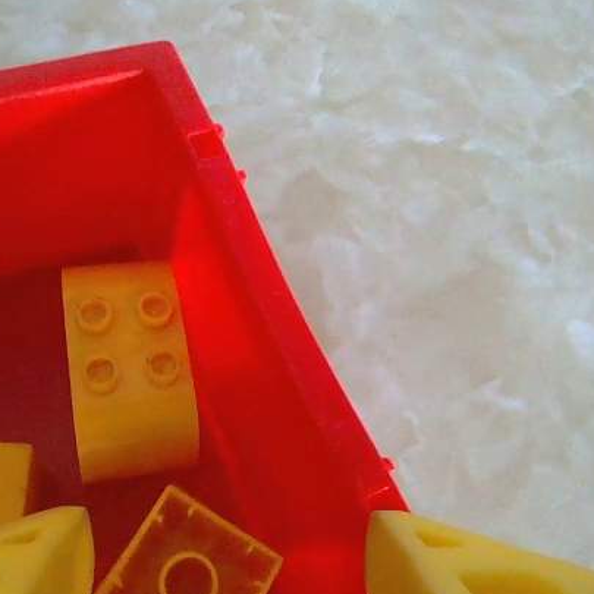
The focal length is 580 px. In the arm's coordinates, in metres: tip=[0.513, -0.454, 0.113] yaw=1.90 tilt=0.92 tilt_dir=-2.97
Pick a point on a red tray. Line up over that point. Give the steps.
Red tray: pixel (272, 308)
Going straight down, the gripper lands at: (191, 558)
Error right in the picture ≈ 0.011 m
Error up in the picture ≈ 0.047 m
Picture right, in the arm's axes = (cos(yaw), sin(yaw)) = (cos(1.90), sin(1.90)) = (-0.323, 0.946)
Picture up, in the arm's axes = (-sin(yaw), cos(yaw)) = (-0.946, -0.323)
Move = error right * picture right + error up * picture up = 0.011 * (-0.323, 0.946) + 0.047 * (-0.946, -0.323) = (-0.048, -0.005) m
Target = tip + move = (0.513, -0.454) + (-0.048, -0.005) = (0.465, -0.459) m
Length of the move = sqrt((-0.048)^2 + (-0.005)^2) = 0.048 m
Lined up to begin with (within 0.02 m)? 0.048 >= 0.02, so no
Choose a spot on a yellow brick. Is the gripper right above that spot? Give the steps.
Yellow brick: pixel (187, 584)
Going straight down, the gripper lands at: (191, 558)
Error right in the picture ≈ 0.000 m
Error up in the picture ≈ -0.005 m
Picture right, in the arm's axes = (cos(yaw), sin(yaw)) = (cos(1.90), sin(1.90)) = (-0.323, 0.946)
Picture up, in the arm's axes = (-sin(yaw), cos(yaw)) = (-0.946, -0.323)
Move = error right * picture right + error up * picture up = 0.000 * (-0.323, 0.946) + (-0.005) * (-0.946, -0.323) = (0.005, 0.002) m
Target = tip + move = (0.513, -0.454) + (0.005, 0.002) = (0.518, -0.452) m
Length of the move = sqrt(0.005^2 + 0.002^2) = 0.005 m
Lined up (within 0.02 m)? 0.005 < 0.02, so yes
